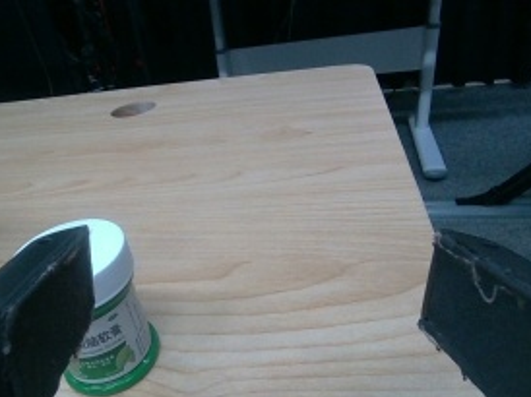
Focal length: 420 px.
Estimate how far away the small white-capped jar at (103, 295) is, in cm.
15.5
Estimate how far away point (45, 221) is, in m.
0.275
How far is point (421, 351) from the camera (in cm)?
15.2
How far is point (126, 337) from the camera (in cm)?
15.4
